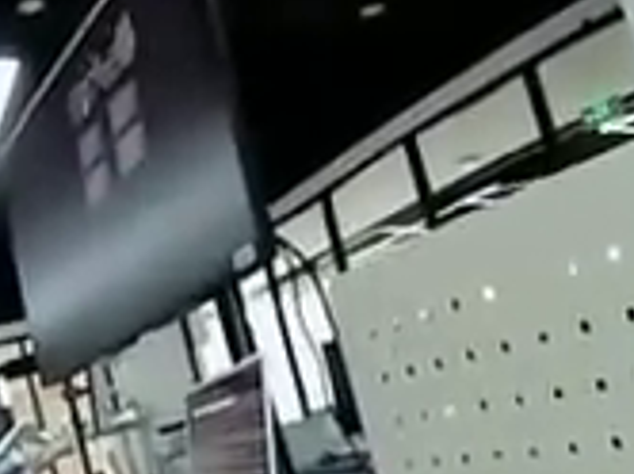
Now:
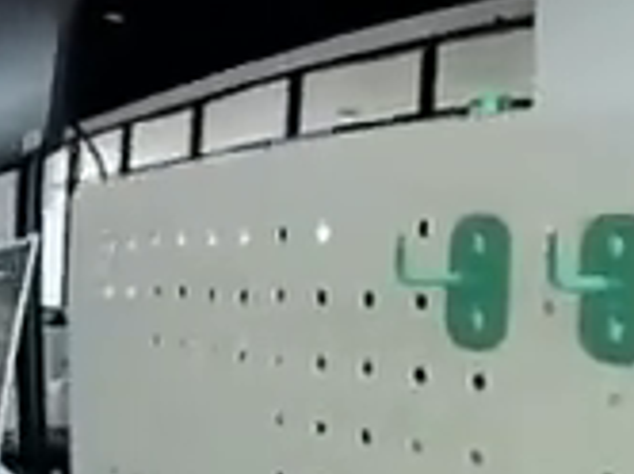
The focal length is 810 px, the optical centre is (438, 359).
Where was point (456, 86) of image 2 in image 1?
[565, 100]
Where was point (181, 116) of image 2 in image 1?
[312, 211]
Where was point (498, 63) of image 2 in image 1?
[595, 65]
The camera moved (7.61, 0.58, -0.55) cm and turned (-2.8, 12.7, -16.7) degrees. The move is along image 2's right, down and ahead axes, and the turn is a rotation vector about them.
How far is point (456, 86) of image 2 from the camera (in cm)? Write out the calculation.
In image 1: (565, 100)
Lens distortion: too large to triangulate
Estimated depth ≈ 380.9 cm
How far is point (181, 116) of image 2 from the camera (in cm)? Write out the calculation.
In image 1: (312, 211)
Lens distortion: too large to triangulate
Estimated depth ≈ 491.8 cm
